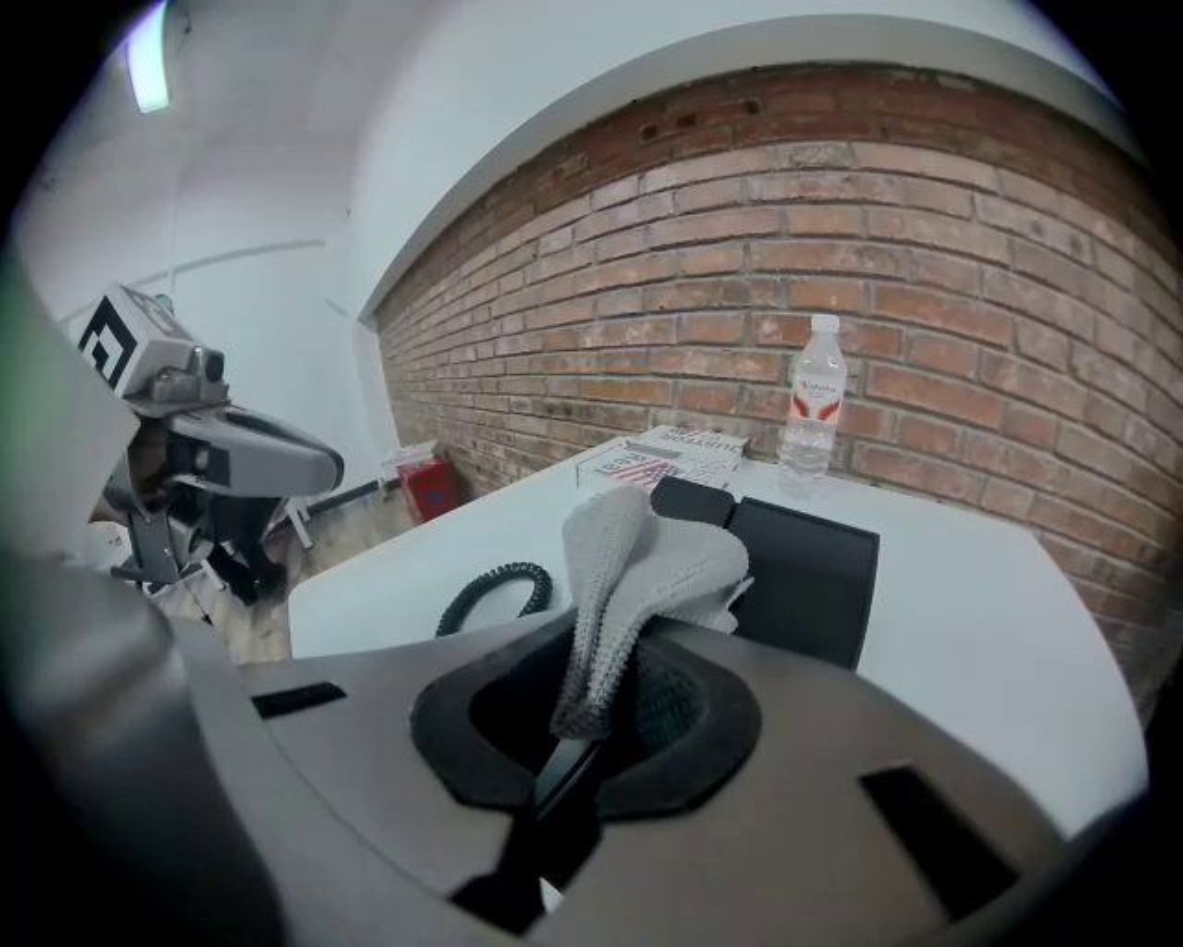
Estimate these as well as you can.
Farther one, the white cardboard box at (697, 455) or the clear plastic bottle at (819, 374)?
white cardboard box
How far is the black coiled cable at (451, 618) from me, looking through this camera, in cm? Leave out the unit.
17
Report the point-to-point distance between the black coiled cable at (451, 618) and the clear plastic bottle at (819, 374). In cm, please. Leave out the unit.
42
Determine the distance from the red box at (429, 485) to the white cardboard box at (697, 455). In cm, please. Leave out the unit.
116
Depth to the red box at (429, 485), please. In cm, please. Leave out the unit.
113
